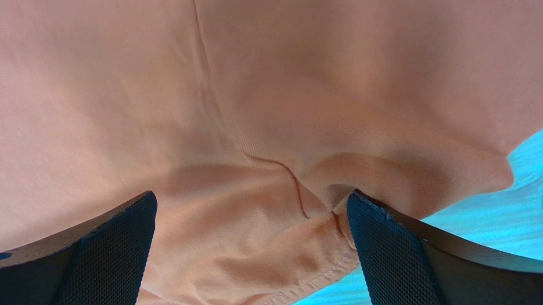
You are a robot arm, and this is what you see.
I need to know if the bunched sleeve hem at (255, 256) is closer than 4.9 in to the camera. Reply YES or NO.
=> NO
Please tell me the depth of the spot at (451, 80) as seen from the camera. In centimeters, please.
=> 12.2 cm
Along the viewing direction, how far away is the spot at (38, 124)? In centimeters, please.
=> 15.6 cm
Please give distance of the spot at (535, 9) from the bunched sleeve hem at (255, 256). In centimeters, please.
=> 15.6 cm
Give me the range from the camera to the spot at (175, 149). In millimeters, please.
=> 151 mm
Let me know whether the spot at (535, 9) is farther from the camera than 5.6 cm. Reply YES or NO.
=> YES
